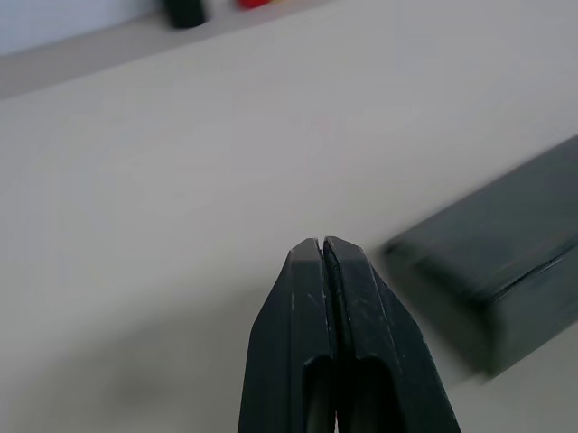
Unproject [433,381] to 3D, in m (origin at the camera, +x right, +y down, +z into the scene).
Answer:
(0.023, 0.026, 0.056)

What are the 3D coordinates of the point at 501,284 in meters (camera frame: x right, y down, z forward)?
(0.057, 0.018, 0.095)

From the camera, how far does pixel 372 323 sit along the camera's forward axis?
2.45 inches

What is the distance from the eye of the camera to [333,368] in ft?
0.194

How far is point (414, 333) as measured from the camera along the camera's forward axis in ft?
0.205

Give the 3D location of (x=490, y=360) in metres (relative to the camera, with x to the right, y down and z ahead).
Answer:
(0.062, 0.044, 0.109)

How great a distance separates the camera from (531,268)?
0.318 ft

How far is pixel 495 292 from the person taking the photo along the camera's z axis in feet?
0.309

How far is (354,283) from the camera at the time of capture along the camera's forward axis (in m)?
0.070

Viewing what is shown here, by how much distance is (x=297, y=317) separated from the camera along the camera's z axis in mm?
64

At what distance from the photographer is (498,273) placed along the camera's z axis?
9.8cm

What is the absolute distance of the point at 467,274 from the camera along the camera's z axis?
0.334 ft
